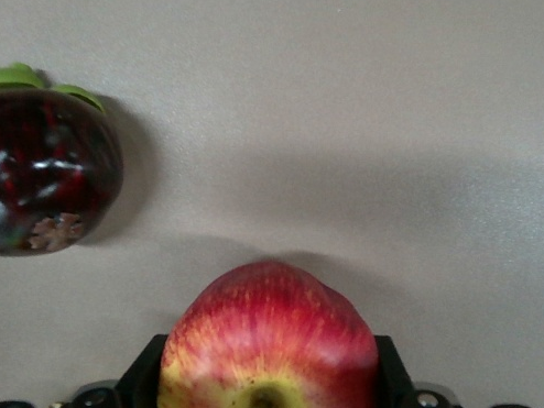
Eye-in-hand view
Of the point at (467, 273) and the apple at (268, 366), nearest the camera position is the apple at (268, 366).
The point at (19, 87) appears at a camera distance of 14 cm.
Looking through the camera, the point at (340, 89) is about 18 cm away.
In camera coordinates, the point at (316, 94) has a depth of 18 cm.
